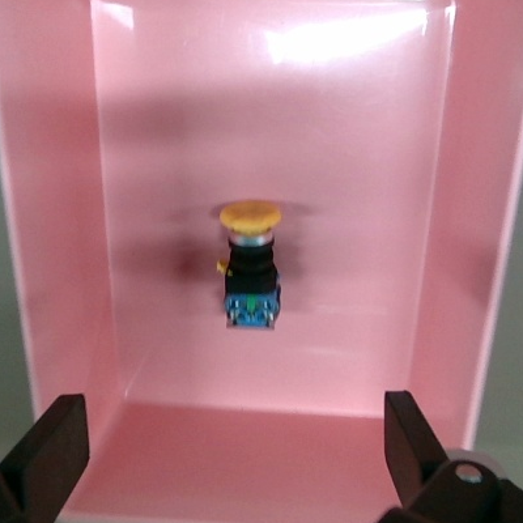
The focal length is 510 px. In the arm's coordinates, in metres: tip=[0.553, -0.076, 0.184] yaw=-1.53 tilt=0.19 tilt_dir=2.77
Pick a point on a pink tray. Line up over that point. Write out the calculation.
Pink tray: at (343, 72)
Where the gripper would land: (269, 238)
Error right in the picture ≈ 0.044 m
Error up in the picture ≈ 0.099 m
Picture right, in the arm's axes = (cos(yaw), sin(yaw)) = (cos(-1.53), sin(-1.53)) = (0.041, -0.999)
Picture up, in the arm's axes = (-sin(yaw), cos(yaw)) = (0.999, 0.041)
Move = error right × picture right + error up × picture up = 0.044 × (0.041, -0.999) + 0.099 × (0.999, 0.041) = (0.101, -0.040) m
New position = tip + move = (0.553, -0.076) + (0.101, -0.040) = (0.654, -0.116) m
Length of the move = √(0.101² + (-0.040)²) = 0.109 m
Lined up before the move (within 0.02 m)? 0.109 ≥ 0.02, so no
